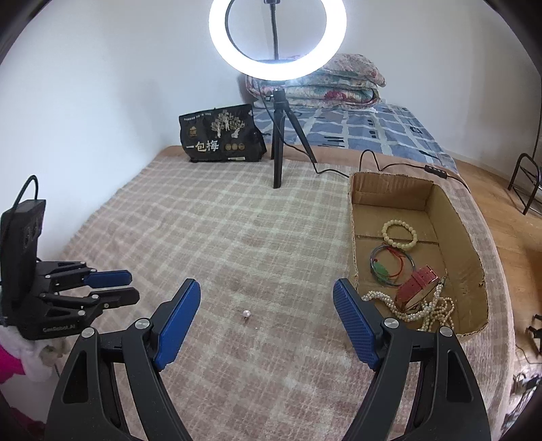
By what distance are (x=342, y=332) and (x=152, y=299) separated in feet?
0.835

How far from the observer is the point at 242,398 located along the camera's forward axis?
0.156 meters

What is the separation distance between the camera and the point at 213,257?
0.298 metres

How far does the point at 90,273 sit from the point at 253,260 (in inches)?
8.42

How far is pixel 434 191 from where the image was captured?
268 millimetres

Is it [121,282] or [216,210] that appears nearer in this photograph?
[121,282]

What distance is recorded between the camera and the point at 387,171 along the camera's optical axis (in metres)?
0.418

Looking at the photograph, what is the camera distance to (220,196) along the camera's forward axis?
0.417m

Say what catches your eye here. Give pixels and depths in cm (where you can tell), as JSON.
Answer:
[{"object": "pearl necklace", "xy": [418, 315]}, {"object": "pearl stud", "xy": [246, 312], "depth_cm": 22.7}, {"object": "black printed bag", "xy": [220, 139], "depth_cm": 50.1}, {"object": "cardboard box", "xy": [454, 237]}, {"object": "black tripod", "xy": [277, 163], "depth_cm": 41.2}, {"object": "red strap", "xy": [418, 285], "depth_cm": 15.7}]

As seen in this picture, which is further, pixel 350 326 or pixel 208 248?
pixel 208 248

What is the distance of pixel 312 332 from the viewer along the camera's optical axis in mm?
202

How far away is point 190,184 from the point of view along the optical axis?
47.2cm

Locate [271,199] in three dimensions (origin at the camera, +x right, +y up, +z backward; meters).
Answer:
(0.010, 0.048, -0.385)

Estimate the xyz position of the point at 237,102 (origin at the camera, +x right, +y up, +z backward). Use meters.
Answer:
(-0.166, 0.694, -1.032)

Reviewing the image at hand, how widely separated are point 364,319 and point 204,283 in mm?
232

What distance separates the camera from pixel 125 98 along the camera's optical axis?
45.5 cm

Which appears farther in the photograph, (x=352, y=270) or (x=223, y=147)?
(x=223, y=147)

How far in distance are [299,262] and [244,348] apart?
0.133m
